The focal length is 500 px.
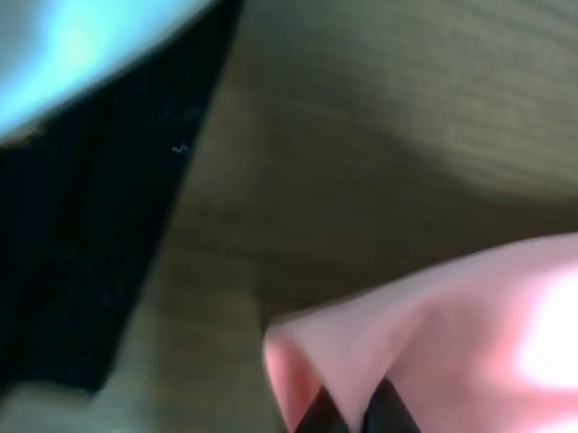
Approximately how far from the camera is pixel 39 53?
0.353 feet

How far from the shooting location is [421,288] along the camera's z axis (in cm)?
16.0

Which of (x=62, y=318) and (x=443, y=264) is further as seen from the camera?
(x=443, y=264)

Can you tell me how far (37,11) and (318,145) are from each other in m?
0.094

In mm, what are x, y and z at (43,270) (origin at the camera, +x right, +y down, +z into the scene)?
(-67, 15, 146)

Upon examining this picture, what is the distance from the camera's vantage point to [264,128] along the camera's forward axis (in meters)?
0.174

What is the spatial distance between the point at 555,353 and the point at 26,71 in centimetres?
17.1

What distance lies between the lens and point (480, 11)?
0.195 metres

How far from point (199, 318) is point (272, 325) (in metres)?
0.023

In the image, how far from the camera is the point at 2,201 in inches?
5.03

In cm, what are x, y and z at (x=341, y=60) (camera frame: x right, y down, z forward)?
(2.0, -5.7, 18.3)

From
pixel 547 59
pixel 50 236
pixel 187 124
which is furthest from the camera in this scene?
pixel 547 59

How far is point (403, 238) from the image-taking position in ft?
0.566

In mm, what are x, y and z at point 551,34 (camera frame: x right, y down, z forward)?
(109, -76, 198)

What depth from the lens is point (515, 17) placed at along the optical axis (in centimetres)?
19.7

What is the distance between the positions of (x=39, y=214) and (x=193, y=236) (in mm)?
44

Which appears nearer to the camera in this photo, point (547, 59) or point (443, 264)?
point (443, 264)

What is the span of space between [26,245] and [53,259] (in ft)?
0.050

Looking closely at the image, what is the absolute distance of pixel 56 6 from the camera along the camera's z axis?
4.29 inches

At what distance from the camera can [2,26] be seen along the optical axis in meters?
0.099

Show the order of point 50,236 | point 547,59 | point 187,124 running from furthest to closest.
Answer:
point 547,59 > point 187,124 > point 50,236

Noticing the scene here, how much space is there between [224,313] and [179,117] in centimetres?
6.5

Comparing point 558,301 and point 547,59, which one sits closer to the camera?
point 558,301
